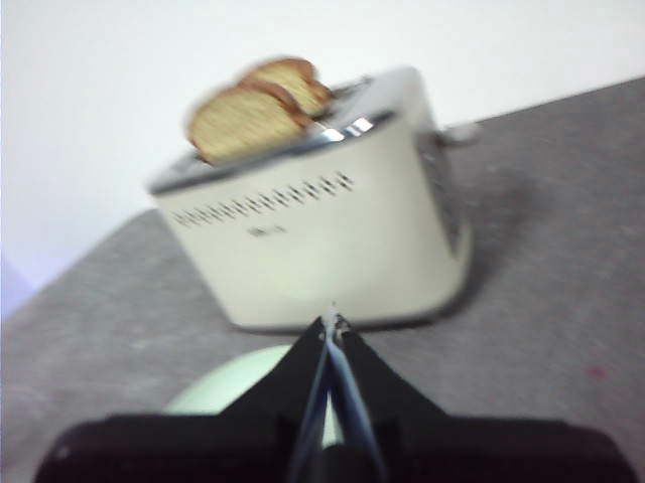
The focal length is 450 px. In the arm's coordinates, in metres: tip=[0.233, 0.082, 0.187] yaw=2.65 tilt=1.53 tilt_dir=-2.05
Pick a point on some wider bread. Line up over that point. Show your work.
Wider bread: pixel (240, 123)
Where the gripper would land: below the image
Offset right in the image ~ -0.058 m
Offset up in the image ~ 0.240 m
Image right, in the arm's axes = (cos(yaw), sin(yaw)) = (cos(2.65), sin(2.65)) = (-0.882, 0.472)
Image up, in the arm's axes = (-sin(yaw), cos(yaw)) = (-0.472, -0.882)
Move = offset right * image right + offset up * image up = -0.058 * (-0.882, 0.472) + 0.240 * (-0.472, -0.882) = (-0.062, -0.239) m
New position = tip + move = (0.233, 0.082) + (-0.062, -0.239) = (0.171, -0.157) m
Length of the move = sqrt((-0.062)**2 + (-0.239)**2) = 0.247 m
Lined up to begin with (within 0.02 m)? 0.247 >= 0.02, so no
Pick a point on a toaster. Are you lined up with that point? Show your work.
Toaster: pixel (323, 243)
Where the gripper would land: below the image
Offset right in the image ~ -0.027 m
Offset up in the image ~ 0.208 m
Image right, in the arm's axes = (cos(yaw), sin(yaw)) = (cos(2.65), sin(2.65)) = (-0.882, 0.472)
Image up, in the arm's axes = (-sin(yaw), cos(yaw)) = (-0.472, -0.882)
Move = offset right * image right + offset up * image up = -0.027 * (-0.882, 0.472) + 0.208 * (-0.472, -0.882) = (-0.074, -0.196) m
New position = tip + move = (0.233, 0.082) + (-0.074, -0.196) = (0.159, -0.114) m
Length of the move = sqrt((-0.074)**2 + (-0.196)**2) = 0.210 m
Lined up (within 0.02 m)? 0.210 >= 0.02, so no
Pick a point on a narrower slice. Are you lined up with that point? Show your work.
Narrower slice: pixel (294, 83)
Where the gripper would land: below the image
Offset right in the image ~ -0.014 m
Offset up in the image ~ 0.291 m
Image right, in the arm's axes = (cos(yaw), sin(yaw)) = (cos(2.65), sin(2.65)) = (-0.882, 0.472)
Image up, in the arm's axes = (-sin(yaw), cos(yaw)) = (-0.472, -0.882)
Move = offset right * image right + offset up * image up = -0.014 * (-0.882, 0.472) + 0.291 * (-0.472, -0.882) = (-0.125, -0.263) m
New position = tip + move = (0.233, 0.082) + (-0.125, -0.263) = (0.108, -0.181) m
Length of the move = sqrt((-0.125)**2 + (-0.263)**2) = 0.291 m
Lined up (within 0.02 m)? 0.291 >= 0.02, so no
